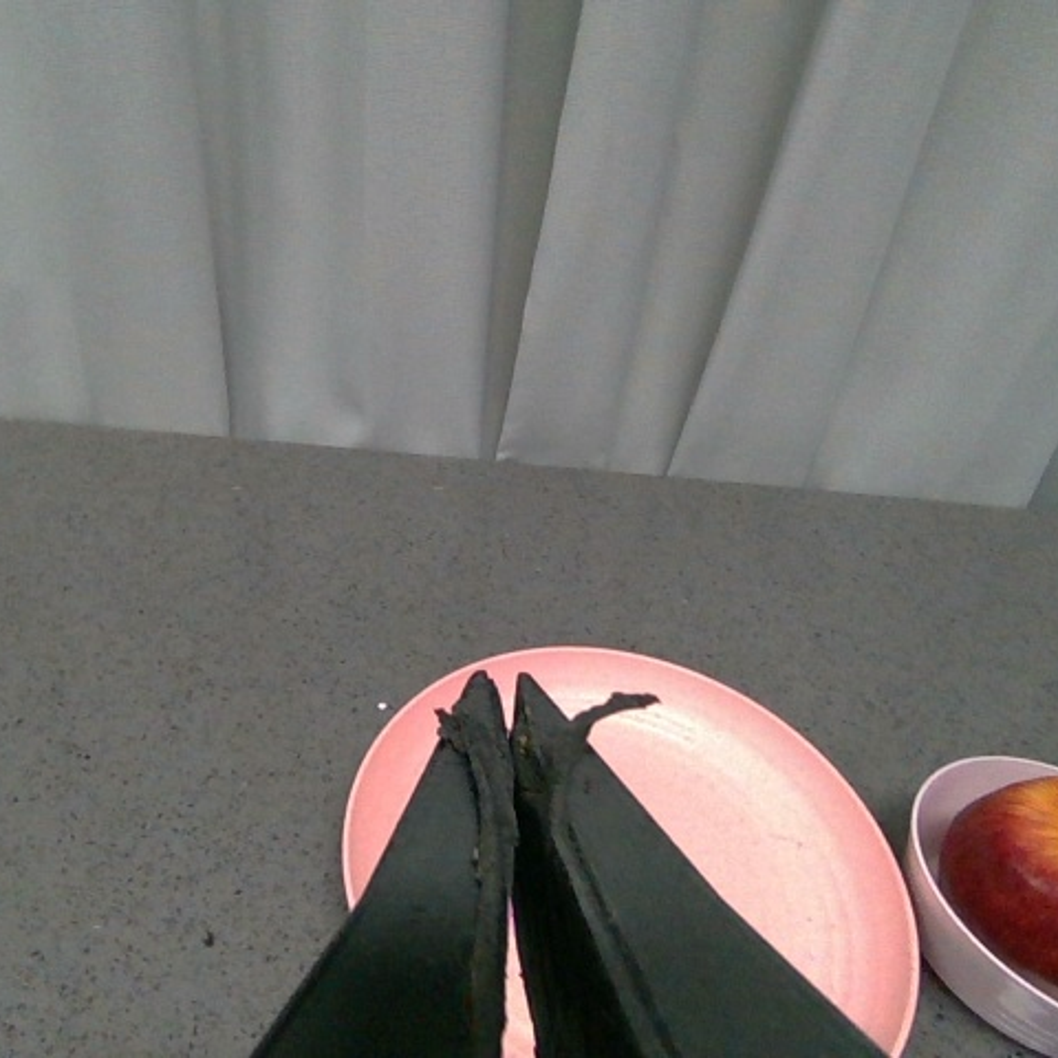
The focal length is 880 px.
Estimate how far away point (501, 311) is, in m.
0.60
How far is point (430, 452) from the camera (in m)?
0.66
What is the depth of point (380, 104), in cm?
52.0
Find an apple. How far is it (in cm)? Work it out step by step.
Position in the image: (1028, 849)
Edge pixels: (1026, 781), (1026, 970)
Size in pixels = 970 - 781 = 189 px
Physical size ≈ 6.8 cm
Distance = focal length · physical size / size in pixels = 880 · 6.8 / 189 = 31.7 cm
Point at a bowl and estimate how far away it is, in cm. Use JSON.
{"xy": [1037, 1019], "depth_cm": 31.1}
